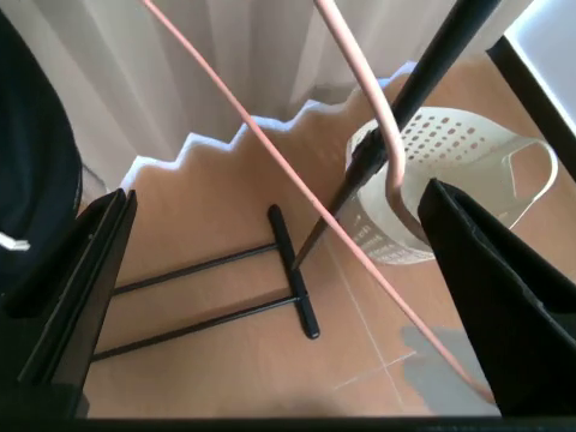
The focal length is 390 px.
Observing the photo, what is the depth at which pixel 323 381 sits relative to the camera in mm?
1106

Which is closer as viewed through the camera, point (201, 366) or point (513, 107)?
point (201, 366)

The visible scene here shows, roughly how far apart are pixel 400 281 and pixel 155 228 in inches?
30.11

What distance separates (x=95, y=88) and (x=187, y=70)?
223mm

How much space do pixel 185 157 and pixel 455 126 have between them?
80.6cm

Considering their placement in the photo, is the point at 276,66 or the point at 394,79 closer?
the point at 276,66

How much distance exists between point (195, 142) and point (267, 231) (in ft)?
1.263

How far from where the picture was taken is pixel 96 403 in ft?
3.385

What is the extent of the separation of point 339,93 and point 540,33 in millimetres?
623

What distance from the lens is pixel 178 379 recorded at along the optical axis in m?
1.071

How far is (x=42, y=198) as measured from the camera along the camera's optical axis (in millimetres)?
400

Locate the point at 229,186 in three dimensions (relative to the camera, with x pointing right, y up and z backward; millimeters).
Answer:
(-190, 96, -1264)

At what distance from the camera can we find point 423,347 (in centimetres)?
116.0

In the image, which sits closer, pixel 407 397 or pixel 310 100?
pixel 407 397

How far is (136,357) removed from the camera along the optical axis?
1.079 metres

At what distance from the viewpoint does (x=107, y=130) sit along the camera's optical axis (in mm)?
961

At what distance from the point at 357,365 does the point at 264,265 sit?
383 millimetres

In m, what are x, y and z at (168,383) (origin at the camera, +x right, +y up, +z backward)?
(-0.333, -0.466, -1.065)

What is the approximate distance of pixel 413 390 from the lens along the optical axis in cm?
111.9

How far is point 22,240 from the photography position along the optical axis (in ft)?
1.298

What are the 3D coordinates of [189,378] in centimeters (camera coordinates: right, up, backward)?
(-27.7, -45.4, -107.5)
